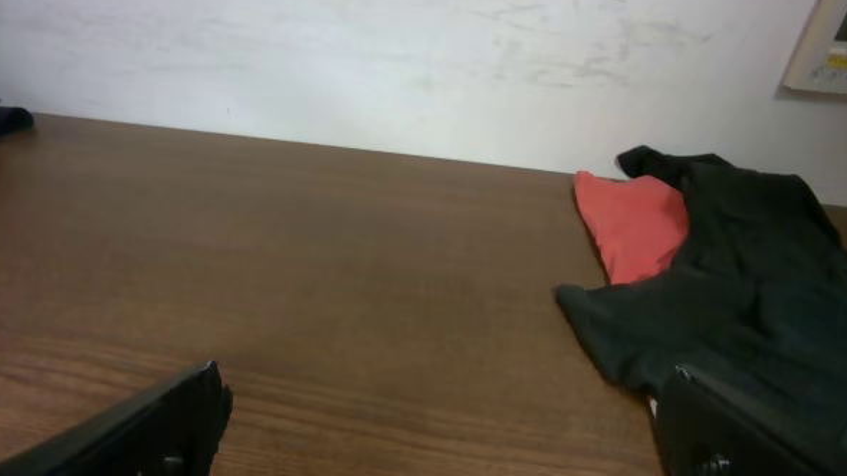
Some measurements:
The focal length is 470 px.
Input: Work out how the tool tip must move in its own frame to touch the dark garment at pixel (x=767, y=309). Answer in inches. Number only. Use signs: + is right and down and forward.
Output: [8.7, 4.7, 7.5]
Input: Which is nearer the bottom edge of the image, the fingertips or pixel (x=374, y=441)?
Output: Pixel (x=374, y=441).
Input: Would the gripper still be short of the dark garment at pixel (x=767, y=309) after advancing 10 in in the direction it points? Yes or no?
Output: No.
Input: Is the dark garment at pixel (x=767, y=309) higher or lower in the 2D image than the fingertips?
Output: Higher.
